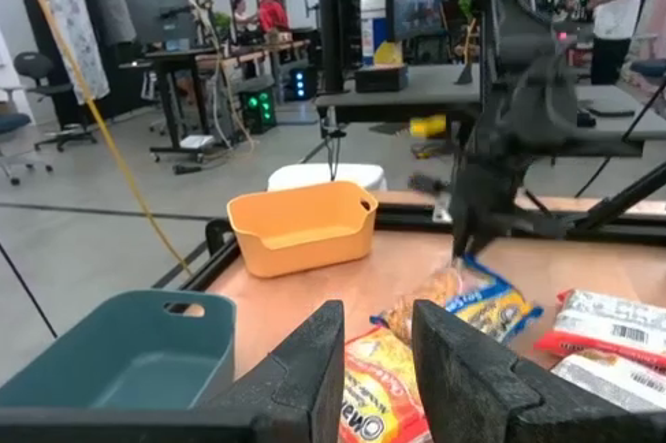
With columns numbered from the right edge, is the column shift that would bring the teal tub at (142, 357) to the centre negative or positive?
Negative.
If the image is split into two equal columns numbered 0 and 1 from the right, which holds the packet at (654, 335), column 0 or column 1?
Column 0.
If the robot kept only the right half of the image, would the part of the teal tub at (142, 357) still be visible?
No.
